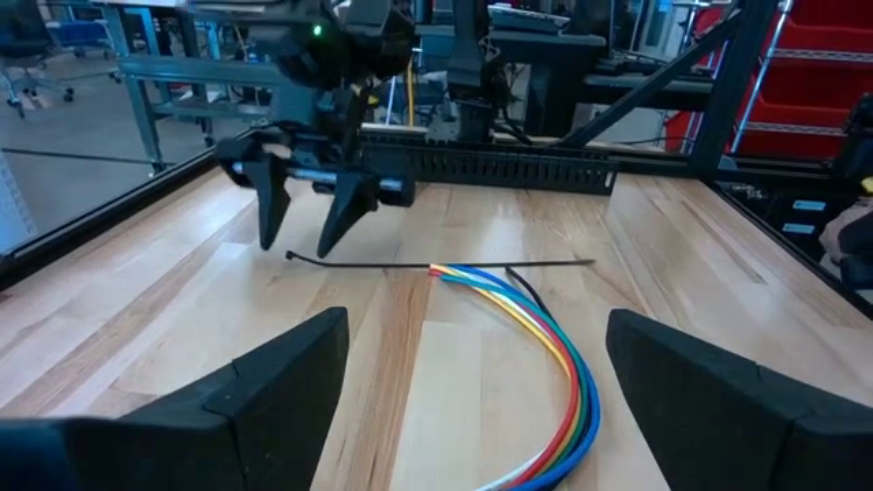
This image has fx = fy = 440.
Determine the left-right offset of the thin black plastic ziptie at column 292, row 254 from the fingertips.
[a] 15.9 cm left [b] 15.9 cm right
[a] 15.9 cm left
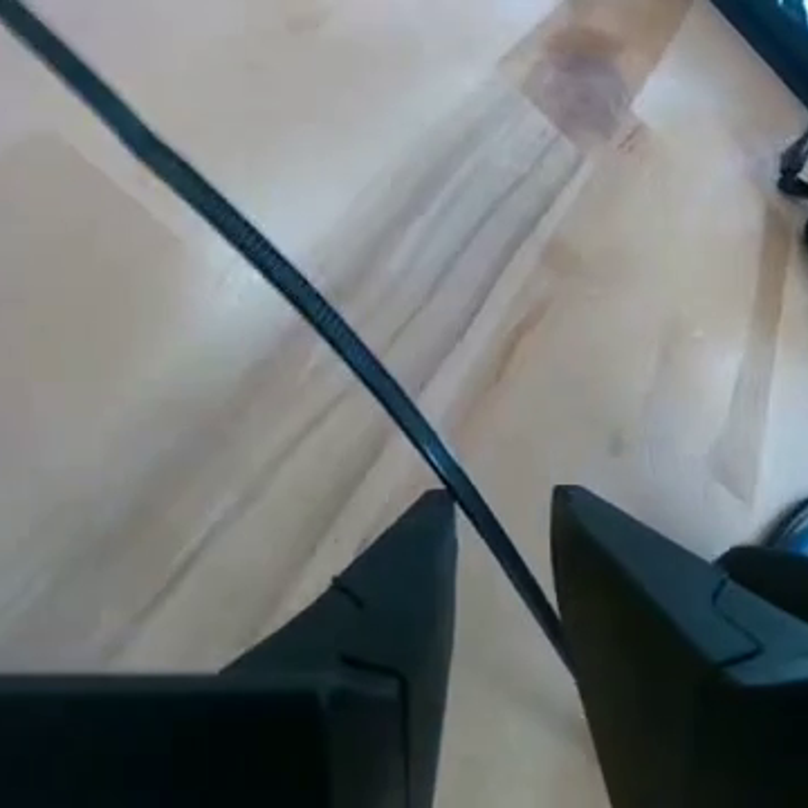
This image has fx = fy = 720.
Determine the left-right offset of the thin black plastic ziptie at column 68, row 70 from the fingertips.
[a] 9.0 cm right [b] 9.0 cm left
[b] 9.0 cm left
